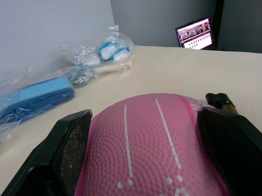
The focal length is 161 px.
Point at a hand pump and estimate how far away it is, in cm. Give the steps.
Position in the image: (223, 102)
Endpoints: (205, 96), (234, 105)
Apparent size = sqrt((234 - 205)**2 + (105 - 96)**2) = 30 px
True size ~ 5.6 cm
Depth = focal length * true size / apparent size = 161 * 5.6 / 30 = 30.1 cm
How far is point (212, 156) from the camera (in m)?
0.079
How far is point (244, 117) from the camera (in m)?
0.070
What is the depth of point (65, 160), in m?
0.063
